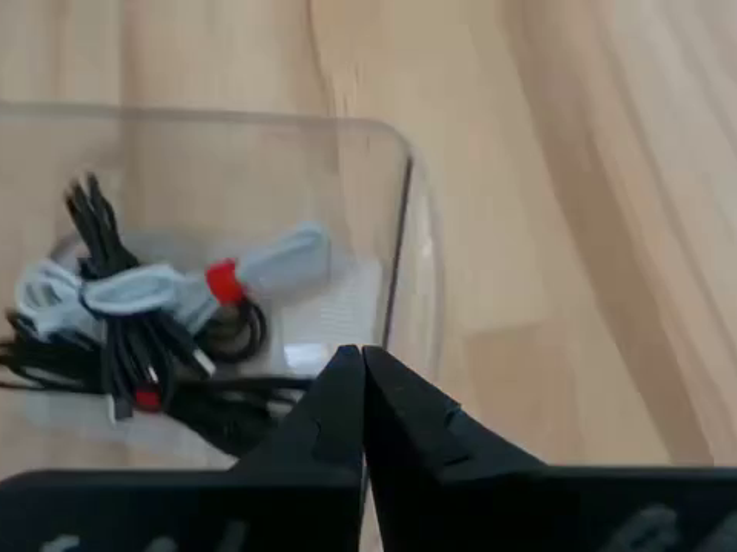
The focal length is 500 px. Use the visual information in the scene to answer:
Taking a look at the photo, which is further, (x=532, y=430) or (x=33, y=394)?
(x=33, y=394)

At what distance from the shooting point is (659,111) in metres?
0.286

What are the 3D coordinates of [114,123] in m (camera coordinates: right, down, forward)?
(-0.171, -0.103, 0.320)

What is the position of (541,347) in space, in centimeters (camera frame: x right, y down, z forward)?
(8.3, 3.5, 25.0)

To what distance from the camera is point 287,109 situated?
310 millimetres

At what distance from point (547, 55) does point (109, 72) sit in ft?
0.948

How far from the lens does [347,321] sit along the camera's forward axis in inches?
10.31

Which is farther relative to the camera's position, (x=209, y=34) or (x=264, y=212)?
(x=209, y=34)

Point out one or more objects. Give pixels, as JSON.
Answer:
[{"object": "USB-C cables", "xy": [137, 325]}]

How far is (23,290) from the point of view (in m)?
0.237

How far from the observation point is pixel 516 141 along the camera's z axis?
0.288m

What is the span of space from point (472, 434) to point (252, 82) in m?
0.305

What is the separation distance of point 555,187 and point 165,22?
288mm

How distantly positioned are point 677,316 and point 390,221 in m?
0.146

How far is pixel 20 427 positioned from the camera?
0.844 feet

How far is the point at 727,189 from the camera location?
10.55 inches

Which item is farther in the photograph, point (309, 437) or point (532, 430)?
point (532, 430)

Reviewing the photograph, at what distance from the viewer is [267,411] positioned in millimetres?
229
